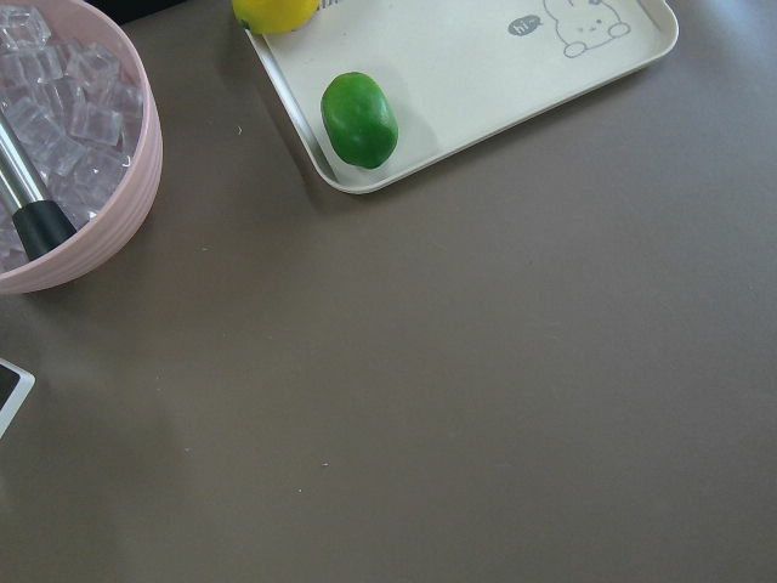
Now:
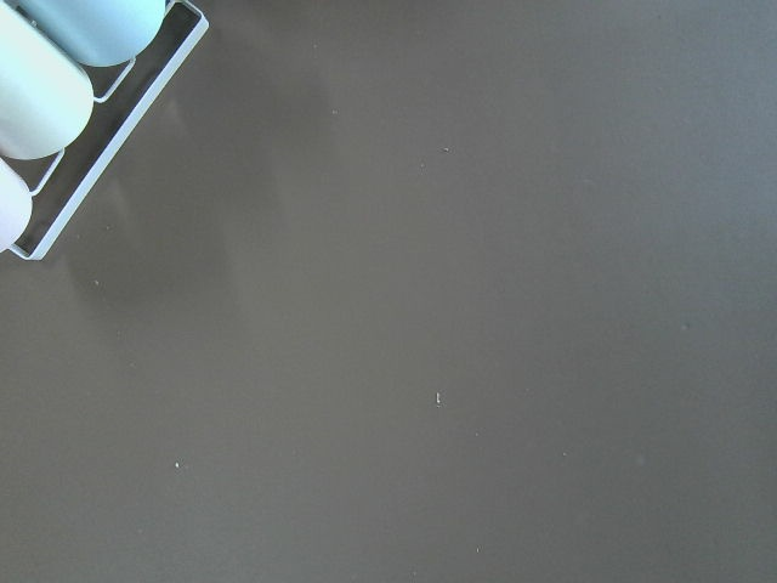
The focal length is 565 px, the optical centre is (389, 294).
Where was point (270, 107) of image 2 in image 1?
[110, 459]
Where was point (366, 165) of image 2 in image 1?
[232, 505]
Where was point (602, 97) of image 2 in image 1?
[492, 363]
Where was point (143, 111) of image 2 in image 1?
out of view
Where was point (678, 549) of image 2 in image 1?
out of view
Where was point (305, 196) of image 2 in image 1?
[162, 561]
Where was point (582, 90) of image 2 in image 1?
[466, 360]
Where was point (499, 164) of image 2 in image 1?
[391, 468]
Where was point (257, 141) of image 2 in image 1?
[99, 504]
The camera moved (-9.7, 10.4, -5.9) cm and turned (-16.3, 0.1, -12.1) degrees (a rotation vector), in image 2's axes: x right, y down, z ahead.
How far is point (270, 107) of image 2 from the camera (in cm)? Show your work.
Same point in image 1: (110, 459)
Lens distortion: small
Without the rotation = (110, 459) rotated by (16.3, -0.1, 12.1) degrees = (105, 235)
Parallax in x = 105 - 270 = -165 px
Pixels from centre = 105 - 389 = -284 px
Depth = (focal length × move right - pixels from centre × move ahead) / parallax = (565 × (-9.7) - (-284) × (-5.9)) / (-165) = (-5480.5 - 1675.6) / (-165) = -7156.1 / (-165) = 43.4 cm
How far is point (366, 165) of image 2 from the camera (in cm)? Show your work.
Same point in image 1: (232, 505)
Lens distortion: small
Without the rotation = (232, 505) rotated by (16.3, -0.1, 12.1) degrees = (217, 302)
Parallax in x = 217 - 366 = -149 px
Pixels from centre = 217 - 389 = -172 px
Depth = (focal length × move right - pixels from centre × move ahead) / parallax = (565 × (-9.7) - (-172) × (-5.9)) / (-149) = (-5480.5 - 1014.8) / (-149) = -6495.3 / (-149) = 43.6 cm
